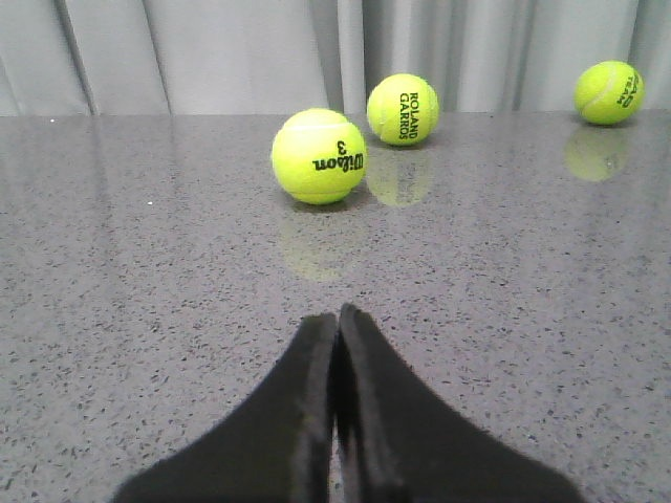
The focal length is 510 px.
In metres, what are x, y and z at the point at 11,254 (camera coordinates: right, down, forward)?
(-0.201, 0.016, 0.320)

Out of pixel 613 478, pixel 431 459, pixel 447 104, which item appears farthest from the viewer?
pixel 447 104

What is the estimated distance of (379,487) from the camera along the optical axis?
64 millimetres

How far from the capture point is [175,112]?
0.638 metres

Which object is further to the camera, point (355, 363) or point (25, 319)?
point (25, 319)

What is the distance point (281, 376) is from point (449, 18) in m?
0.612

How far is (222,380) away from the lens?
21.4 cm

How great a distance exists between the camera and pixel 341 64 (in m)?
0.617

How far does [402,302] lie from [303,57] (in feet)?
1.390

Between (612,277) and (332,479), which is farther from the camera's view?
(612,277)

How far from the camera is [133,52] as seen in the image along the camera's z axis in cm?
59.9

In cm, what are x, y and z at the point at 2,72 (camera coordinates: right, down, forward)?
(-39.5, -18.4, 61.2)

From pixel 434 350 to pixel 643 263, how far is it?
15.0 centimetres

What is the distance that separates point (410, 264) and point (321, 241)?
6.1cm

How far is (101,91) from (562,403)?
1.986 ft

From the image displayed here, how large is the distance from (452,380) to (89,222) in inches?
10.70

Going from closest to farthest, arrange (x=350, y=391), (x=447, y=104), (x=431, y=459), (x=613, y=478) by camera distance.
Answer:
(x=431, y=459) < (x=350, y=391) < (x=613, y=478) < (x=447, y=104)

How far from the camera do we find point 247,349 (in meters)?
0.232

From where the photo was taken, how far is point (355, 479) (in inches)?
3.24

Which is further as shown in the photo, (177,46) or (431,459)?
(177,46)

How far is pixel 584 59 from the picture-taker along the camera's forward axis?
60.4 centimetres

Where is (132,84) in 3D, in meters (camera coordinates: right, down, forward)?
(-0.243, -0.172, 0.617)

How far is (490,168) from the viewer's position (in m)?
0.444
